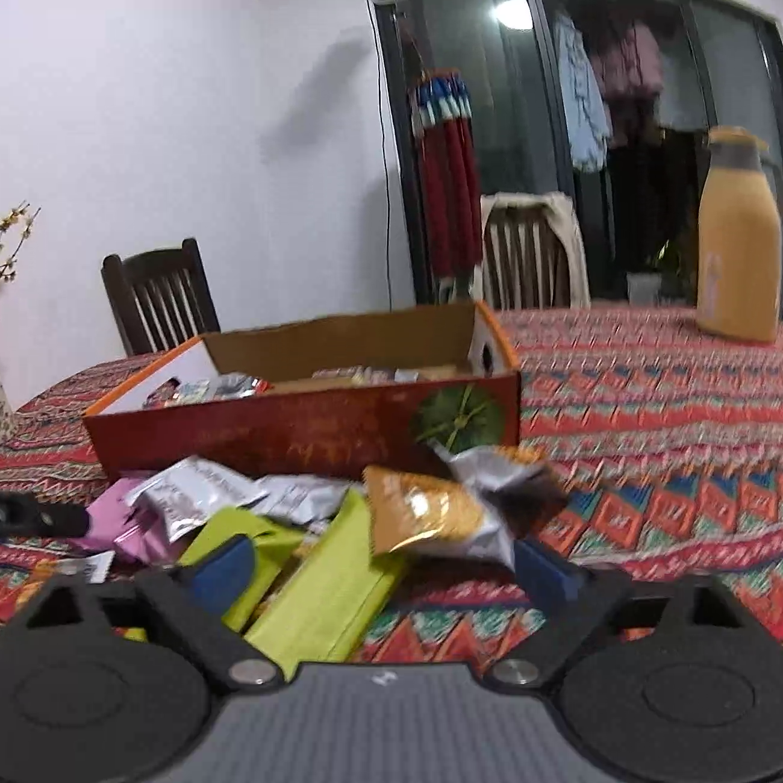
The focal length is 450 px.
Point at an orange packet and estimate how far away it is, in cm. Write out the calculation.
Pixel: (427, 512)
Endpoints: (370, 510), (505, 524)
Size in pixels = √((505 − 370)² + (524 − 510)²) = 136 px
Real size ≈ 6.5 cm
Distance = focal length × real size ÷ size in pixels = 450 × 6.5 ÷ 136 = 21.5 cm
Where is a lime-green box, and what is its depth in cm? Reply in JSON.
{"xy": [325, 591], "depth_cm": 17.3}
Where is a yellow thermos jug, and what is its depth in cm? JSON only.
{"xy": [738, 241], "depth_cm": 42.7}
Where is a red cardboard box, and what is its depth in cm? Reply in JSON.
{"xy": [295, 428], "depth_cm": 28.1}
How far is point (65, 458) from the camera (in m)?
0.402
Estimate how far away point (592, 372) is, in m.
0.426
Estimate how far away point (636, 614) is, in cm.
7.5
